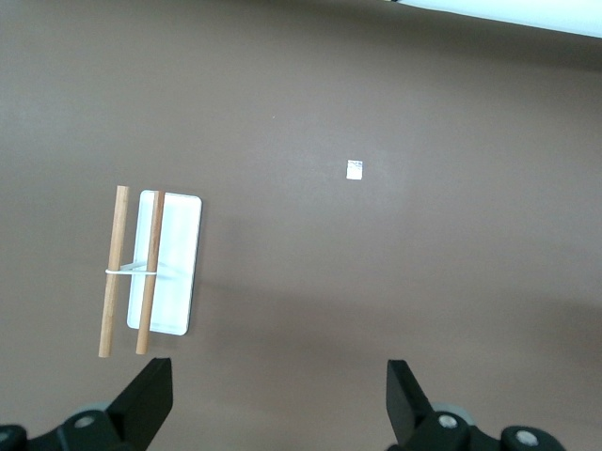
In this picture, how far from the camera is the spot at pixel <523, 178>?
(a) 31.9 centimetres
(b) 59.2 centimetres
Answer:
b
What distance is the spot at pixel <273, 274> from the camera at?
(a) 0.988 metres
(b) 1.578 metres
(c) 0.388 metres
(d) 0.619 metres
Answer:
d
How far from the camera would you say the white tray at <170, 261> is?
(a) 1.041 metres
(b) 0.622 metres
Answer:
b
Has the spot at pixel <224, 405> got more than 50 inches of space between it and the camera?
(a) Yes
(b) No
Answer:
b
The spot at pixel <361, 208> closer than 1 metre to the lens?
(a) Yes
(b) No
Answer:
a
